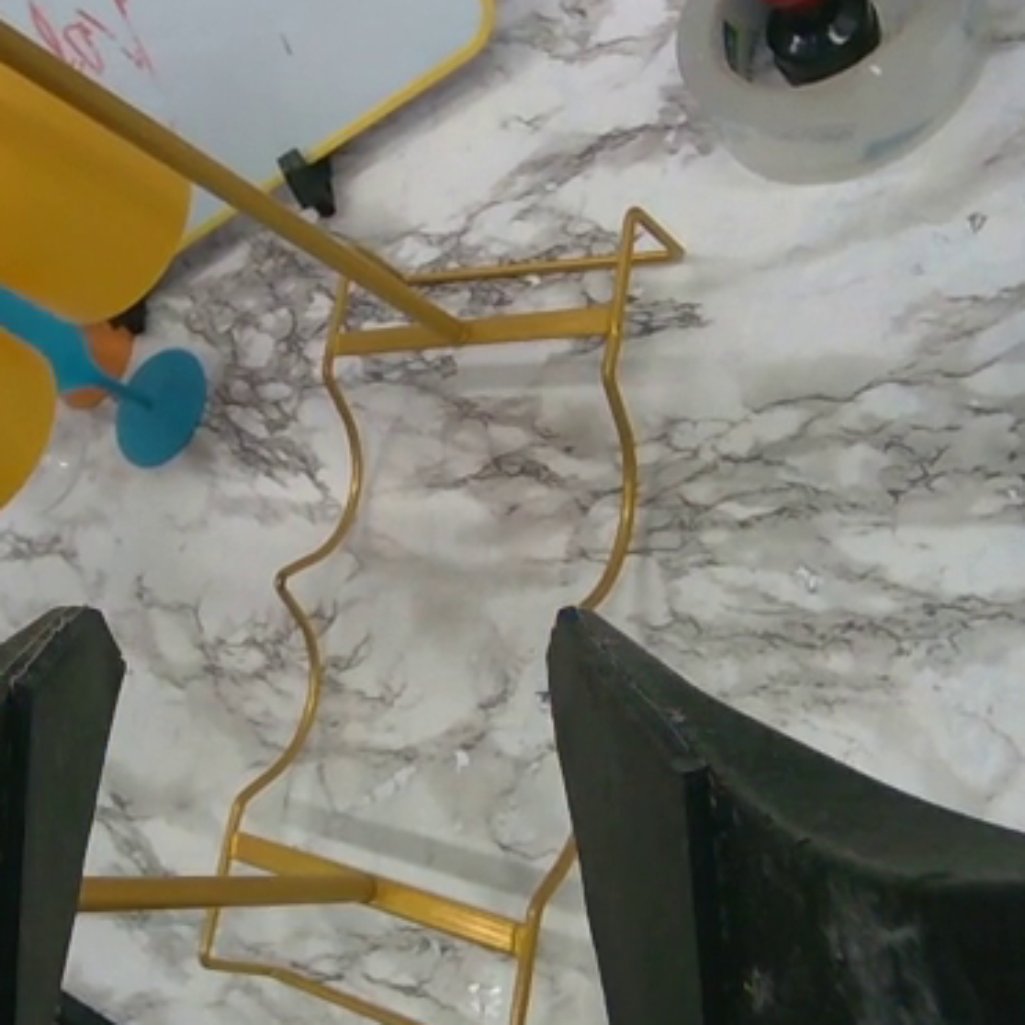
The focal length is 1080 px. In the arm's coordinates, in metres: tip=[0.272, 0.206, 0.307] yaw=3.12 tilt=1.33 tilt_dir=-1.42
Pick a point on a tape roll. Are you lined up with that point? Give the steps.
Tape roll: pixel (839, 128)
Where the gripper would land, going straight down: (860, 819)
Offset right in the picture ≈ 0.048 m
Offset up in the picture ≈ 0.242 m
Picture right, in the arm's axes = (cos(yaw), sin(yaw)) = (cos(3.12), sin(3.12)) = (-1.000, 0.022)
Picture up, in the arm's axes = (-sin(yaw), cos(yaw)) = (-0.022, -1.000)
Move = offset right * picture right + offset up * picture up = 0.048 * (-1.000, 0.022) + 0.242 * (-0.022, -1.000) = (-0.053, -0.241) m
New position = tip + move = (0.272, 0.206) + (-0.053, -0.241) = (0.219, -0.035) m
Distance to move = sqrt((-0.053)^2 + (-0.241)^2) = 0.247 m
Lined up (within 0.02 m)? 0.247 >= 0.02, so no
